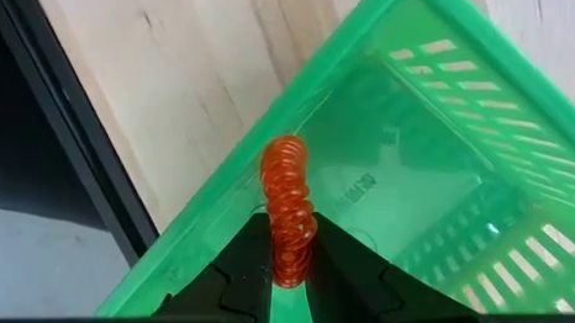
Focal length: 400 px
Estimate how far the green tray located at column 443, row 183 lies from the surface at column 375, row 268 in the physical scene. Roughly 0.088 meters in a straight line.
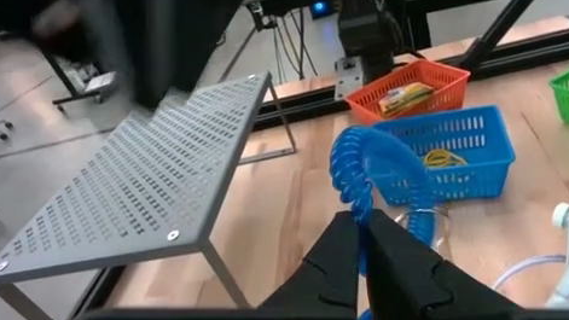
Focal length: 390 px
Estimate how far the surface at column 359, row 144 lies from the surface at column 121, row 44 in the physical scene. Roughly 0.100 meters in a straight line.
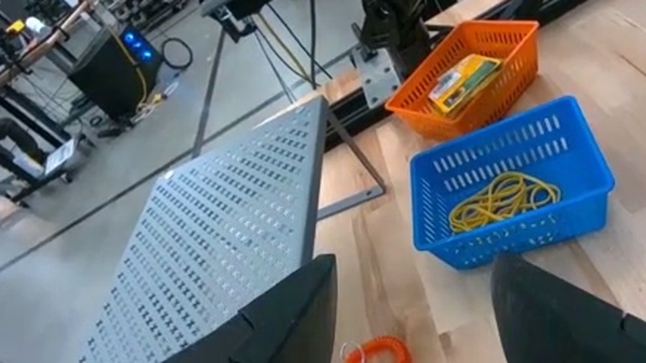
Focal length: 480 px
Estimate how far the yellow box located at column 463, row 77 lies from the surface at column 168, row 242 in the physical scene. Roughly 0.338 meters in a straight line.
